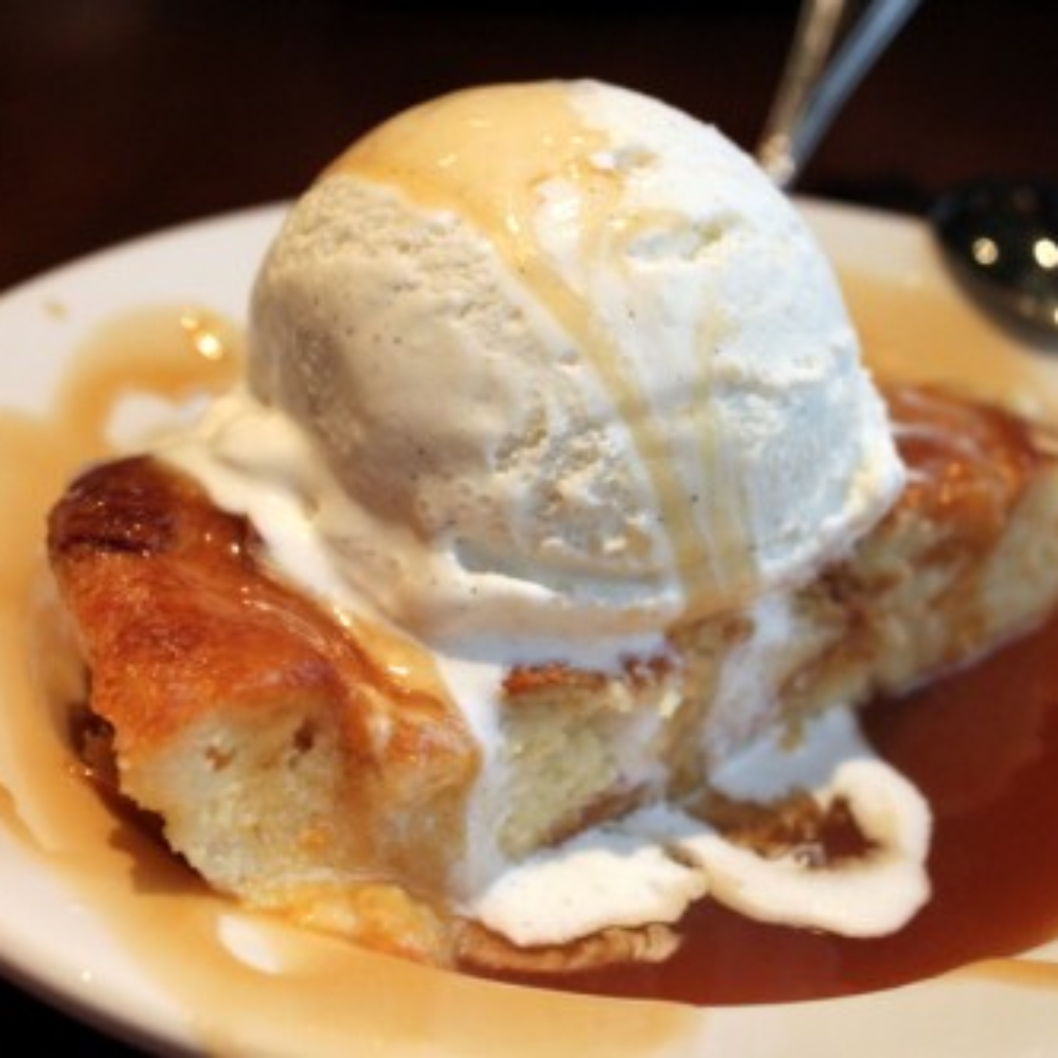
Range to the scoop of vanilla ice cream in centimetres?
26.0

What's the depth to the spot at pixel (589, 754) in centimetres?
27.7

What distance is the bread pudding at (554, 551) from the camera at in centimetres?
26.4

